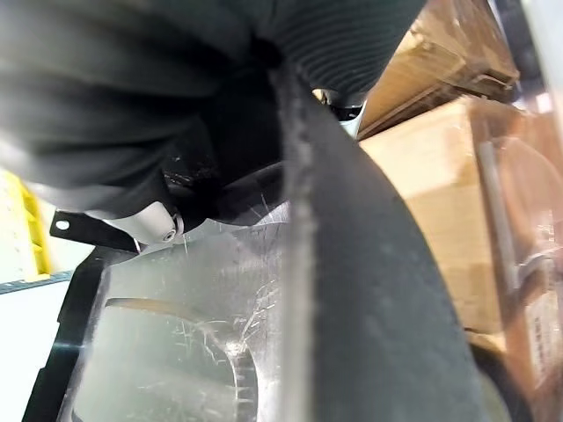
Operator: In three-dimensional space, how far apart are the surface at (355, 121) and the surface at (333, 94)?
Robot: 20 mm
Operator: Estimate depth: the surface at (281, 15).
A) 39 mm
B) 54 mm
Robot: B)
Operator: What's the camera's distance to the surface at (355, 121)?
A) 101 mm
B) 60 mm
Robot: A)
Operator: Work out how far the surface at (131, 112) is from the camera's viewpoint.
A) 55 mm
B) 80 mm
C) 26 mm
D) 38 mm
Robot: A)
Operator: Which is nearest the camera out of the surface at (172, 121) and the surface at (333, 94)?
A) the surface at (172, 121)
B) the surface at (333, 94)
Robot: A)
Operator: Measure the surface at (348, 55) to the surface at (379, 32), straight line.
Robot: 8 mm
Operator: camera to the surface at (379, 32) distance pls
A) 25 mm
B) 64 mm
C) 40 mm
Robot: B)
